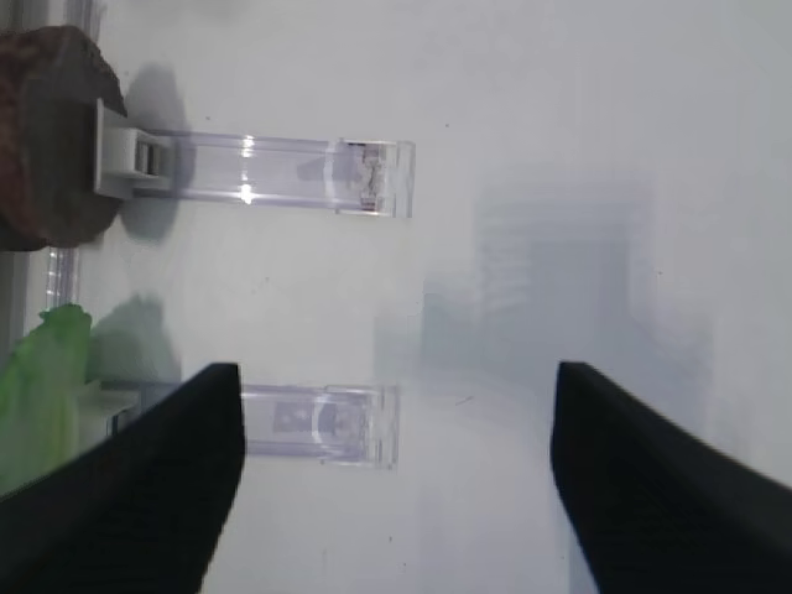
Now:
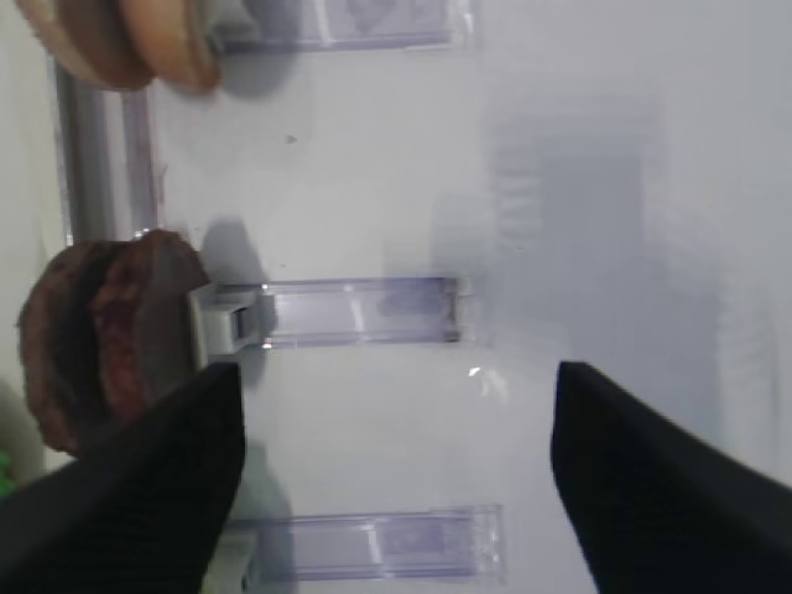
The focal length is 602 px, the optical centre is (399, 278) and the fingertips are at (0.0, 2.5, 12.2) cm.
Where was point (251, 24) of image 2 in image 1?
out of view
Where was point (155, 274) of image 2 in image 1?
[60, 55]
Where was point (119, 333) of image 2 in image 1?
[5, 82]
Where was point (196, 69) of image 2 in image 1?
out of view
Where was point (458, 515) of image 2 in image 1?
[355, 392]
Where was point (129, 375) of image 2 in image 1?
[8, 129]
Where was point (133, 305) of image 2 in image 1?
[26, 64]
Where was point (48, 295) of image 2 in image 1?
out of view
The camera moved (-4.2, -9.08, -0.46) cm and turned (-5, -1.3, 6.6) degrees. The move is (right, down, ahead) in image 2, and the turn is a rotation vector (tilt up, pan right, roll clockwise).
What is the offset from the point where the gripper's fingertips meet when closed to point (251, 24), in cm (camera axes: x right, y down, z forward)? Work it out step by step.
Same point in image 1: out of view, so can't triangulate
Depth: about 28.3 cm
Right of the camera: about -6.9 cm
Down from the camera: about -11.8 cm
From the fingertips = (right, down, depth) - fingertips = (-6.9, -11.8, 28.3) - (0.0, 2.5, 12.2) = (-6.9, -14.3, 16.1) cm
Between the fingers? no
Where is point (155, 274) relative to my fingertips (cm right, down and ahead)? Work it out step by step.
Same point in image 1: (60, 55)
Lens distortion: small
With the camera's turn undone = (60, 55) rotated by (5, 1.3, -6.6) degrees = (40, 38)
Shift in y = 38 - 274 = -236 px
Pixels from centre = 38 - 278 = -240 px
Depth = (focal length * move down - pixels from centre * move ahead) / shift = (602 * (-9.08) - (-240) * (-0.46)) / (-236) = (-5466.16 - 110.4) / (-236) = -5576.56 / (-236) = 23.6 cm
Right of the camera = (x - centre x) * depth / focal length = (155 - 399) * 23.6 / 602 = -9.6 cm
Down from the camera = (y - centre y) * depth / focal length = (274 - 278) * 23.6 / 602 = -0.2 cm
From the fingertips = (right, down, depth) - fingertips = (-9.6, -0.2, 23.6) - (0.0, 2.5, 12.2) = (-9.6, -2.7, 11.4) cm
Between the fingers? no
